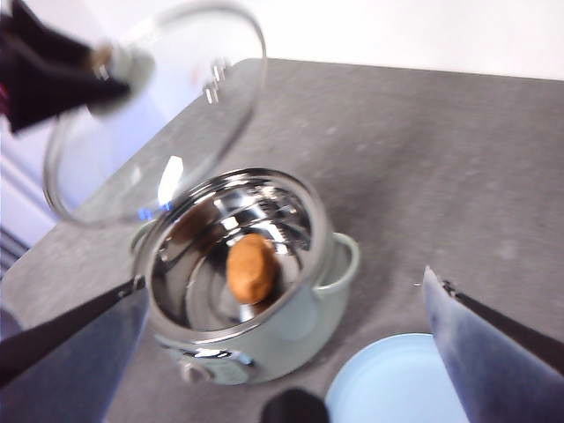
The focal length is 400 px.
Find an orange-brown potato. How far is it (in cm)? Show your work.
Pixel: (252, 267)
Edges: (251, 233), (251, 305)
Size in the image = 305 - 233 = 72 px
Physical size ≈ 8.6 cm
Depth = focal length · physical size / size in the image = 400 · 8.6 / 72 = 47.8 cm
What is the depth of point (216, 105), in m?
0.38
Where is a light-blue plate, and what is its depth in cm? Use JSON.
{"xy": [397, 382], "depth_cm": 42.3}
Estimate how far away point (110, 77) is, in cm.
31.3
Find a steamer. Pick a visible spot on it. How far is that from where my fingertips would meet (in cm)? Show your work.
Where the fingertips would meet: pixel (288, 286), depth ≈ 13.4 cm
Steamer: pixel (239, 282), depth ≈ 45.1 cm
Forward = object depth - fingertip depth = 45.1 - 13.4 = 31.7 cm
Right of the fingertips ≈ -5.6 cm
Down from the fingertips ≈ 5.6 cm
Distance = √(forward² + right² + down²) = √(31.7² + (-5.6)² + 5.6²) = 32.7 cm
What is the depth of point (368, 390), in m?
0.42
